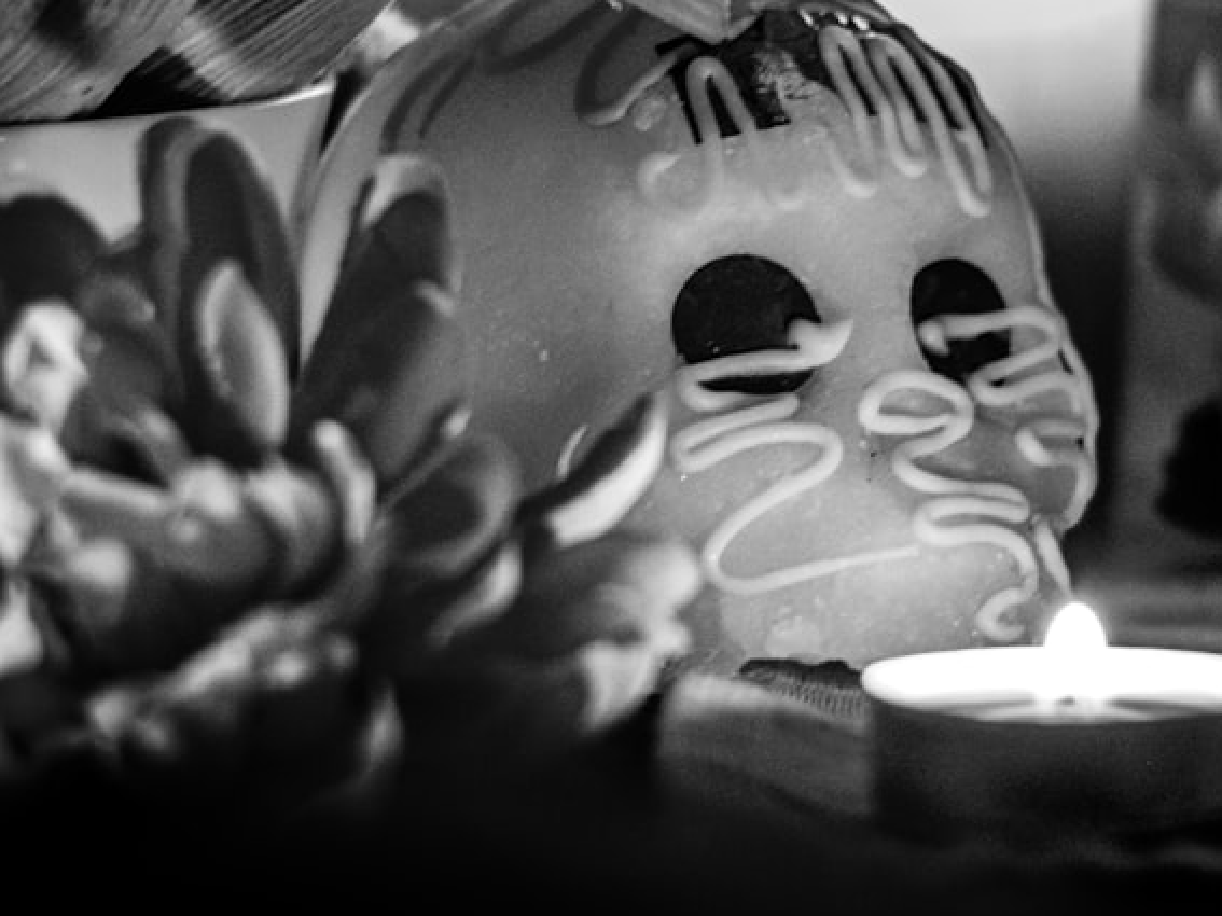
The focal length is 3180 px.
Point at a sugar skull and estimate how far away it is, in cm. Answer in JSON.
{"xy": [757, 300], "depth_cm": 32.0}
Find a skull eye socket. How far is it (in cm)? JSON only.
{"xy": [740, 320], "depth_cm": 32.0}
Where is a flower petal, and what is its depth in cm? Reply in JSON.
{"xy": [212, 227], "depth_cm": 28.2}
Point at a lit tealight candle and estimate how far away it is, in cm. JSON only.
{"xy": [1072, 738], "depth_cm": 26.9}
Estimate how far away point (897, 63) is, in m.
0.330
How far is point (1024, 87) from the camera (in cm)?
39.7
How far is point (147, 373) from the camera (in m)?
0.269
